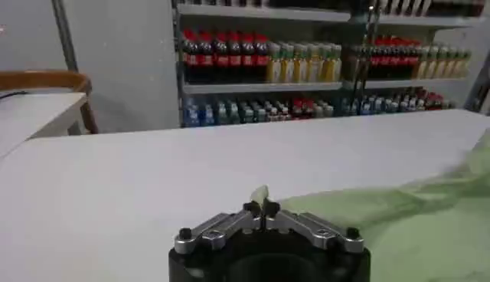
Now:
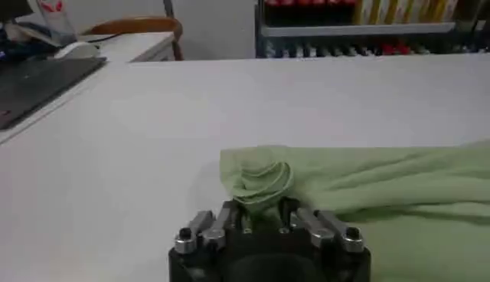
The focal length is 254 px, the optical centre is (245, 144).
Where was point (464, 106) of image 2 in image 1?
[394, 170]
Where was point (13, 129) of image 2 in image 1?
out of view
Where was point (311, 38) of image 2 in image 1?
[231, 94]
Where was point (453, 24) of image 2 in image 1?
[341, 83]
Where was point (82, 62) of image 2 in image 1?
out of view
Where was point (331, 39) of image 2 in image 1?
[247, 94]
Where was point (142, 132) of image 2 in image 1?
[74, 257]
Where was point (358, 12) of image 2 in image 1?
[270, 73]
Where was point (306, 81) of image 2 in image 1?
[255, 153]
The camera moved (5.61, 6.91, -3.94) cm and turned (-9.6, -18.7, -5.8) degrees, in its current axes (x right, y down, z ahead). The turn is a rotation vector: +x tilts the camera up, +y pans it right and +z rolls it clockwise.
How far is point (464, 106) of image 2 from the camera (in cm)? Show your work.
In image 1: (394, 170)
Lens distortion: small
Without the rotation = (394, 170) rotated by (9.6, 18.7, 5.8) degrees = (533, 153)
Disparity in x = 533 − 464 = 69 px
Pixels from centre = 533 − 245 = 288 px
Depth = (focal length × move right − pixels from centre × move ahead) ÷ disparity = (254 × 5.61 − 288 × (-3.94)) ÷ 69 = (1424.94 − (-1134.72)) ÷ 69 = 2559.66 ÷ 69 = 37.1 cm
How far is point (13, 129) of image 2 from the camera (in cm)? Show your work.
In image 1: out of view, so can't triangulate
Estimated depth ≈ 37.6 cm
